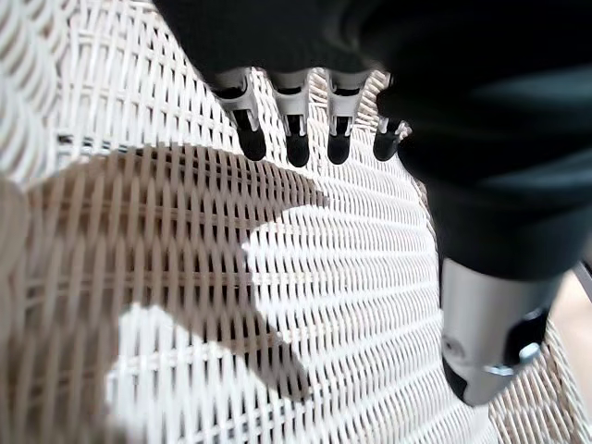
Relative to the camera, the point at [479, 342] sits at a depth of 2.7 inches.
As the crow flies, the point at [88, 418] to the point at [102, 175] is 3.1 inches.
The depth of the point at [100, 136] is 4.3 inches.
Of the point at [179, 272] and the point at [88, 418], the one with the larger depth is the point at [179, 272].
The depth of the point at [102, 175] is 4.2 inches.
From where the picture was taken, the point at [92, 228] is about 3.9 inches away.
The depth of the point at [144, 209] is 4.4 inches.
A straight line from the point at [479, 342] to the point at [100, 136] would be 5.5 inches long.
